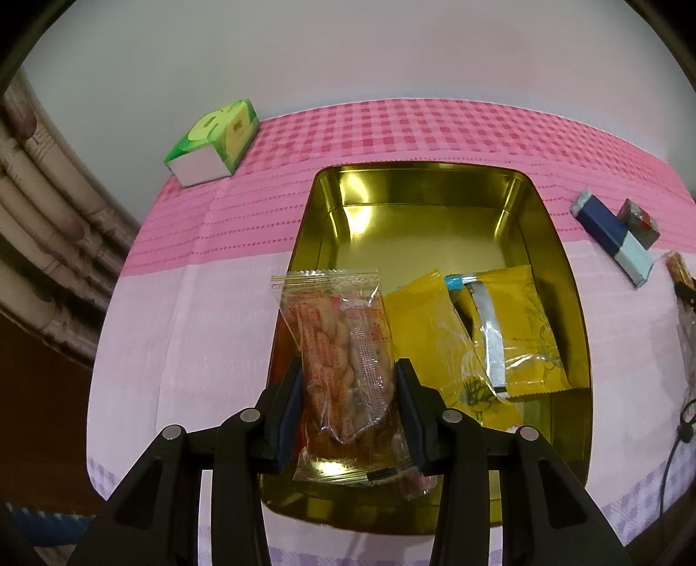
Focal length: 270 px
Q: Can you tell how far the surface at x=129, y=197 is from the camera in cm? Return JSON.
A: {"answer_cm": 50.1}
Q: Of the two, the surface at x=288, y=111 and the surface at x=199, y=397, which is closest to the camera? Return JSON.
A: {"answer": "surface at x=199, y=397"}
Q: Compute the norm of the vector from the surface at x=199, y=397 to the surface at x=376, y=104. I need it in cm. Return JSON.
A: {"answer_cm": 43.7}
Q: How far off is the surface at x=440, y=449 from whoever took this picture in cm? Return JSON.
A: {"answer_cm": 6.4}
Q: the depth at the surface at x=224, y=284 in cm? Return JSON.
A: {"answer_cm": 22.2}
Q: Distance of the surface at x=376, y=104 from the lens in cm? Return JSON.
A: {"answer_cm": 33.6}
